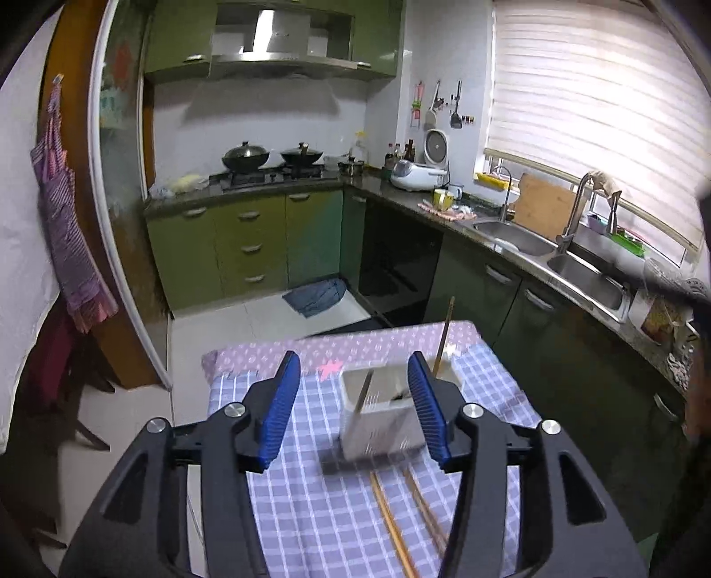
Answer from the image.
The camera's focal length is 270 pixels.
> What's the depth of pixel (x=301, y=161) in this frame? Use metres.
Around 1.65 m
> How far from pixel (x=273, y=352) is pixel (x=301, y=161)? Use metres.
Around 1.51 m
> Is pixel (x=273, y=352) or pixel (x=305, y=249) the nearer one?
Pixel (x=273, y=352)
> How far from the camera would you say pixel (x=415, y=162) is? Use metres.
Around 1.79 m
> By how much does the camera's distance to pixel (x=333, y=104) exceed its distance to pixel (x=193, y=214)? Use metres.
Around 0.53 m
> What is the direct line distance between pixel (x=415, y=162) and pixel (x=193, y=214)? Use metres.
Around 1.52 m
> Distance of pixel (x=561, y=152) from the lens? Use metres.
Around 0.96 m
